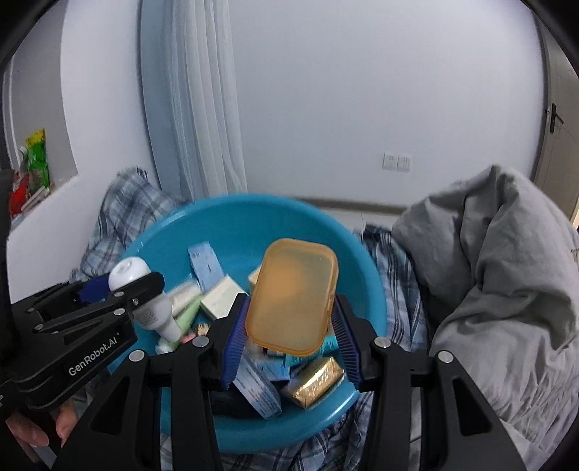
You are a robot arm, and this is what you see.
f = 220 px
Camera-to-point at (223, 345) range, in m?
0.076 m

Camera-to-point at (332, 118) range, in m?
1.014 m

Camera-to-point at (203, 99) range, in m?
0.548 m

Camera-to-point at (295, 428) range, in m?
0.133 m

